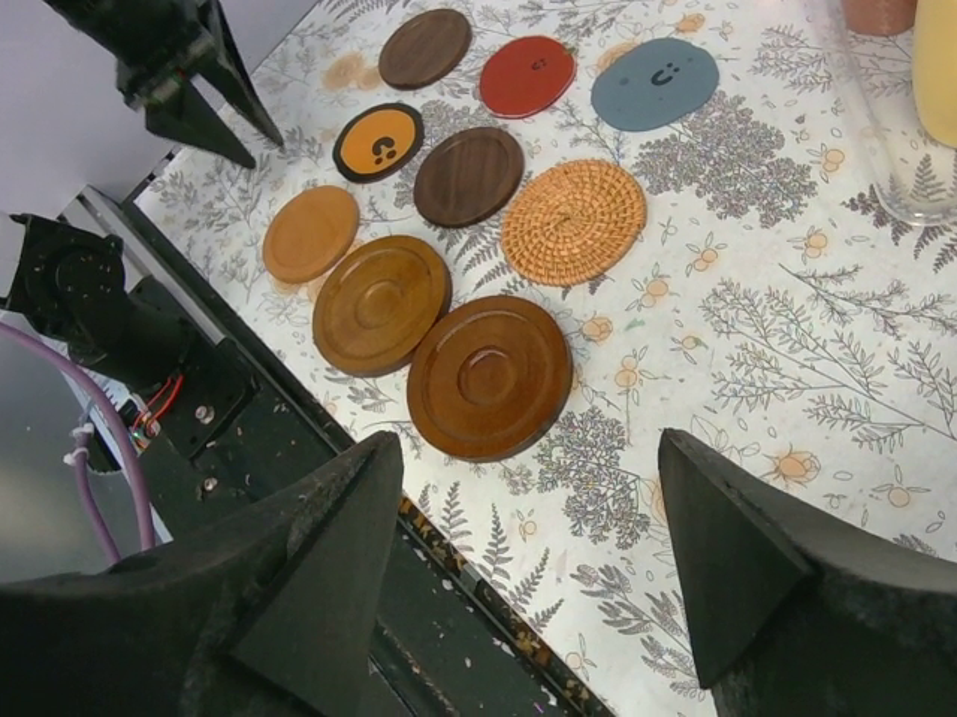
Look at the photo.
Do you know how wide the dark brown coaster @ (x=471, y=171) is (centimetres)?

About 8.8 centimetres across.

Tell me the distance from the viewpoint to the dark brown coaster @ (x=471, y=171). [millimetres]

About 484 millimetres from the camera.

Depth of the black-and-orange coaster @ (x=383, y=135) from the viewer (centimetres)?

The camera is 54.2 centimetres from the black-and-orange coaster @ (x=383, y=135).

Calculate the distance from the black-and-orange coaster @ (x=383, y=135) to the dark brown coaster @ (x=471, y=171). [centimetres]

approx 11.0 centimetres

